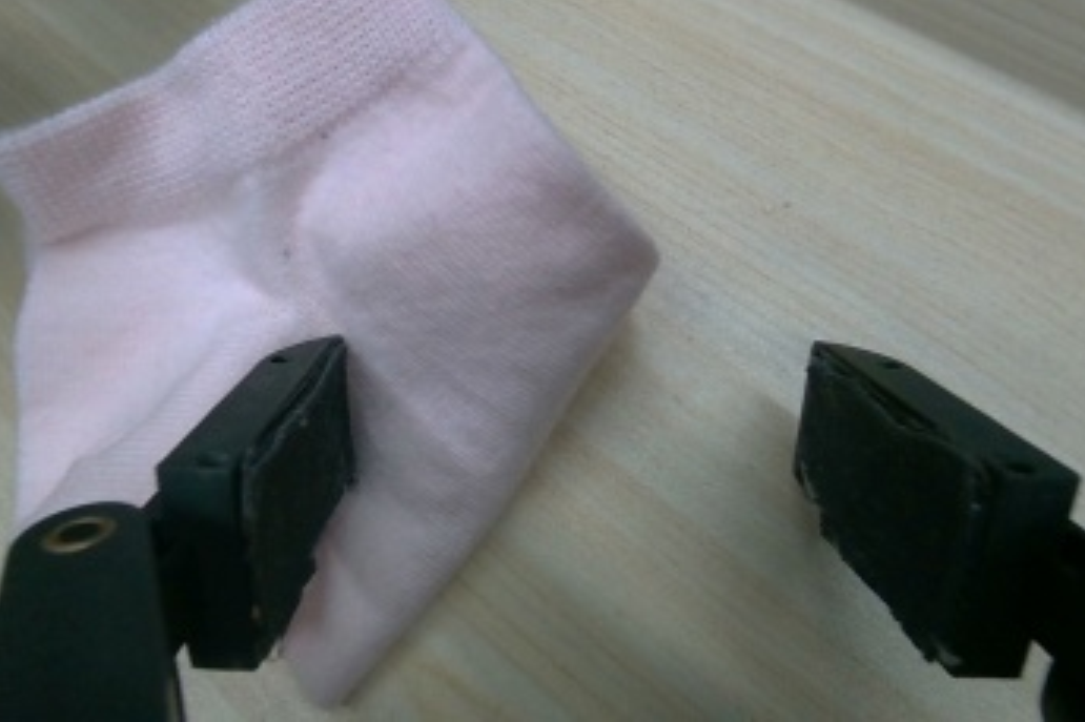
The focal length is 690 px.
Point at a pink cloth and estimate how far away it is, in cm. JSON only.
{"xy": [326, 184], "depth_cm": 10.2}
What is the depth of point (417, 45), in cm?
9.7
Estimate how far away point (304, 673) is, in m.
0.102
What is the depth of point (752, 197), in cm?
12.3
